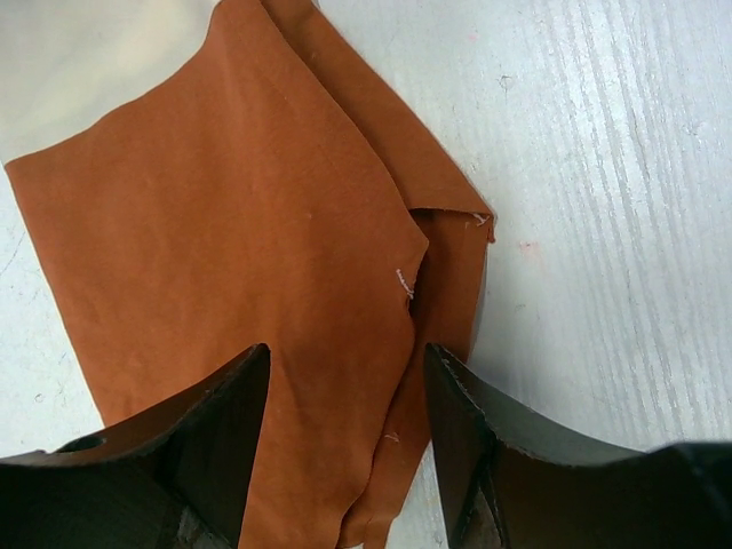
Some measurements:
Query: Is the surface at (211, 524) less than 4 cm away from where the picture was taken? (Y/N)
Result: N
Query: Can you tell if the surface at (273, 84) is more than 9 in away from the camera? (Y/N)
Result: N
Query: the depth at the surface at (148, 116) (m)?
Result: 0.171 m
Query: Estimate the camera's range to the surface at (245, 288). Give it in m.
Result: 0.166 m
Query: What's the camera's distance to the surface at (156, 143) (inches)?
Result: 6.7 in
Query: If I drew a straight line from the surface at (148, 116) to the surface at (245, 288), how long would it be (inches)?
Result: 3.1 in
